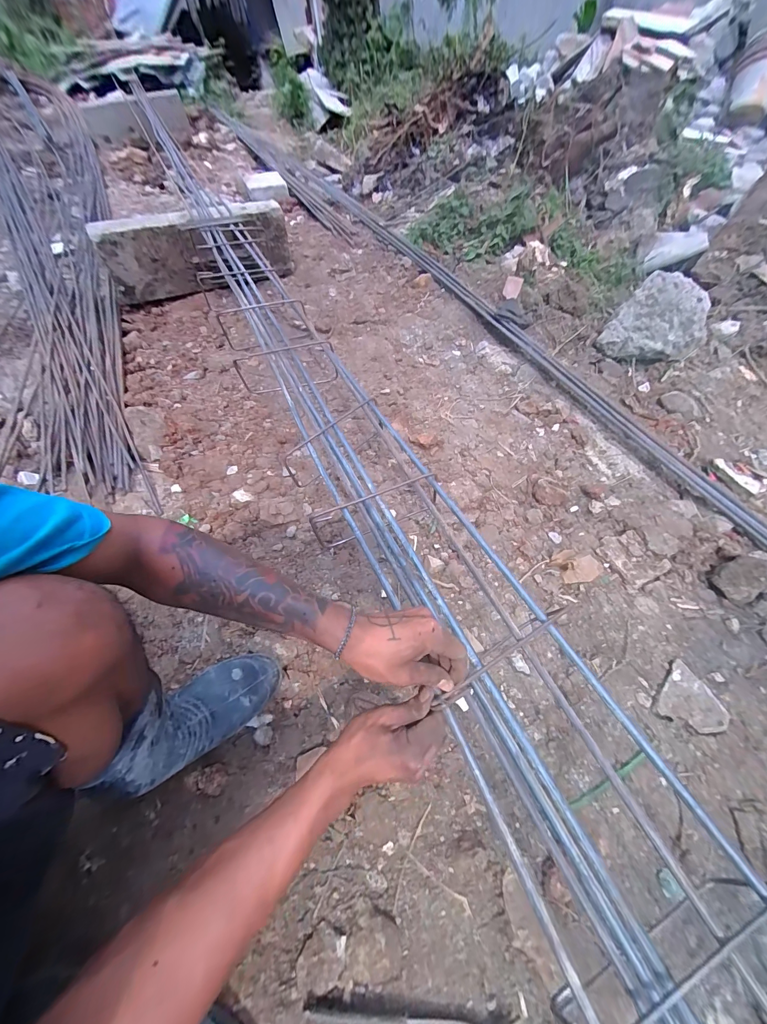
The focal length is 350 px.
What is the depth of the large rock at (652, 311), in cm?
101.3
